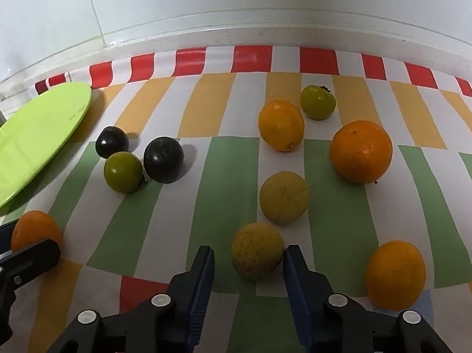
Q1. how wide the speckled yellow fruit at x=257, y=245 is?
A1. approximately 27 millimeters

Q2. Length of the straight line joining the orange at x=360, y=149 and the speckled yellow fruit at x=257, y=245?
A2. approximately 81 millimeters

Q3. The speckled yellow fruit at x=257, y=245 or the orange at x=360, y=149: which one is farther away from the camera?
A3. the orange

